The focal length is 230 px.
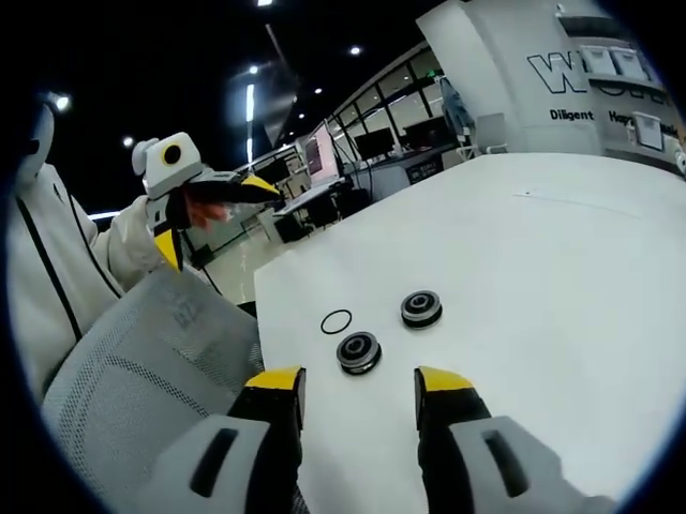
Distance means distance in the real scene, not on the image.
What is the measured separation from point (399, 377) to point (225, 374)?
215mm

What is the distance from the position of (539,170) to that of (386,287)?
62.1 centimetres

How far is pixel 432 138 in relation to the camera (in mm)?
2233

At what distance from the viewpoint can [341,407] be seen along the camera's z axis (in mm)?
169

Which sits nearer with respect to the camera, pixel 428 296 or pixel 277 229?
pixel 428 296

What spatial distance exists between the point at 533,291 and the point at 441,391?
188mm

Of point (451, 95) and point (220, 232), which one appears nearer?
point (451, 95)

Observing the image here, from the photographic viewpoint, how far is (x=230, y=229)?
17.450 ft

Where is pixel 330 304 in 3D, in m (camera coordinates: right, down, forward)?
(-0.034, 0.061, 0.323)

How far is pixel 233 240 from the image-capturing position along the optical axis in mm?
5351

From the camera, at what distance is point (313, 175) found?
974mm

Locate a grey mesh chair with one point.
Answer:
(162, 354)

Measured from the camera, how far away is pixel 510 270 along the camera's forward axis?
22.5 cm

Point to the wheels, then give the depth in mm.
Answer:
(359, 351), 197 mm

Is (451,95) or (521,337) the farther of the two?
(451,95)

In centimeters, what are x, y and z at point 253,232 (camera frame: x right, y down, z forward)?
(-266.5, -79.0, 555.8)

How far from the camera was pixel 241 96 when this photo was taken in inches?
100.72

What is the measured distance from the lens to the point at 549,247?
0.715 ft

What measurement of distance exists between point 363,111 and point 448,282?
5.201m
